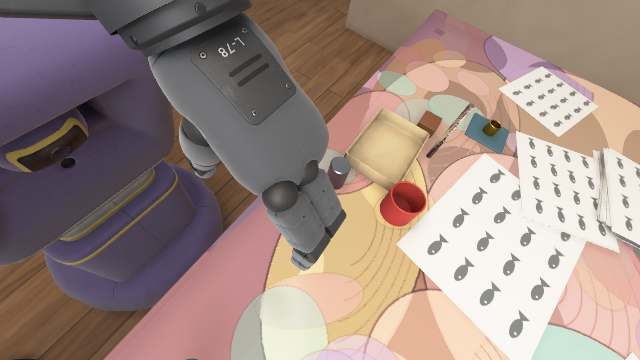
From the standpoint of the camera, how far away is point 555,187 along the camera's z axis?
2.063ft

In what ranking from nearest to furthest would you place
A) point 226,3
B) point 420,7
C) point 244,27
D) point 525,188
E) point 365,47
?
point 226,3 → point 244,27 → point 525,188 → point 420,7 → point 365,47

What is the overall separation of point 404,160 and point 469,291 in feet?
0.94

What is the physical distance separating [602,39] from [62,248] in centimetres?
243.4

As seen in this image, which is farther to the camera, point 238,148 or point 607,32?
point 607,32

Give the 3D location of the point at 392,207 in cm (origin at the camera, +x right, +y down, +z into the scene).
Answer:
(13.2, 5.0, 48.3)

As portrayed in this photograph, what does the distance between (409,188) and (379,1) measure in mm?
1910

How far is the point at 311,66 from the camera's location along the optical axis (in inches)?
73.10

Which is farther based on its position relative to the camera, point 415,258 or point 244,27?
point 415,258

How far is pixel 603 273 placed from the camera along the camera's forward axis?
21.05 inches

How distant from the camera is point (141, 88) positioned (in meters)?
0.40

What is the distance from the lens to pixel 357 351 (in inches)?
15.83

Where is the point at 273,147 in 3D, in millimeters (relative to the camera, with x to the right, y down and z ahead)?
(-22, -15, 124)

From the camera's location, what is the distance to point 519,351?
43.5cm

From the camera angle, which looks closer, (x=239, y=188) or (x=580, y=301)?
(x=580, y=301)

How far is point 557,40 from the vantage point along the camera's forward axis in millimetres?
1516

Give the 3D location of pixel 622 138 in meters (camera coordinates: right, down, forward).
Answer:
(0.880, -0.121, 0.773)

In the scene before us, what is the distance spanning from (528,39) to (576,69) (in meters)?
0.32

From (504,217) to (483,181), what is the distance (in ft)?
0.29

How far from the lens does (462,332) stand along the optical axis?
438 millimetres

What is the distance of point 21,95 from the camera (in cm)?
27.4

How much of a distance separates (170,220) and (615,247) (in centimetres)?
114.9

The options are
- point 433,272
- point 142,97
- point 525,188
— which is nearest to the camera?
point 142,97
